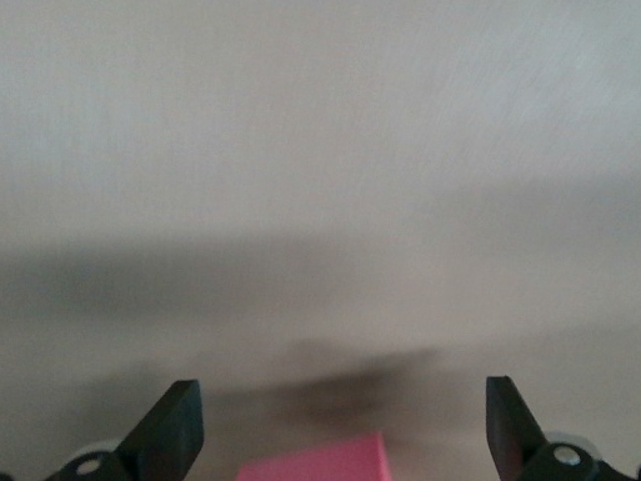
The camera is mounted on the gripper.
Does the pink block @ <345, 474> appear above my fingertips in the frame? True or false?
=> false
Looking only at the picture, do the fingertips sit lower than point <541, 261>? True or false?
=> true
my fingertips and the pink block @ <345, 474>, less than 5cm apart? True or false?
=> true
